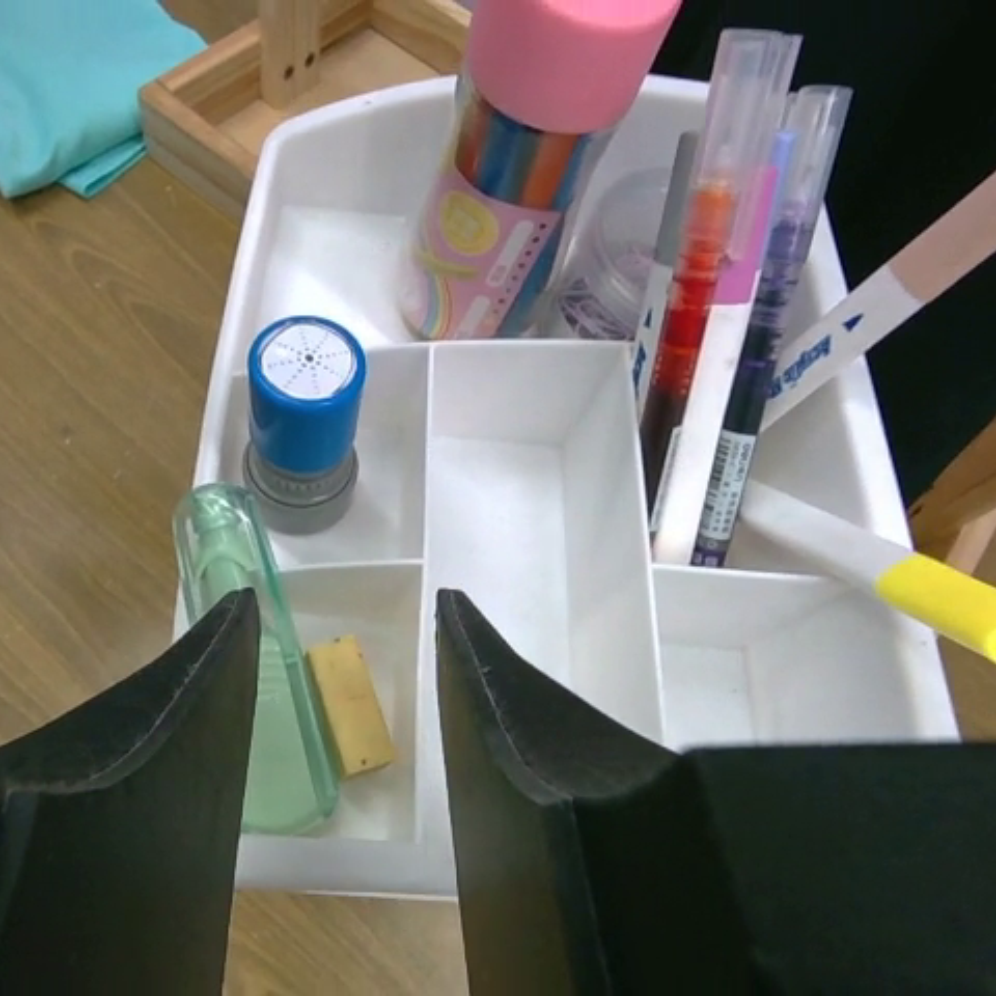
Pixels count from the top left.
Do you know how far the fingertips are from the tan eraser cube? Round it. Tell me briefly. Distance from the claw tips to the tan eraser cube is estimated at 6 centimeters.
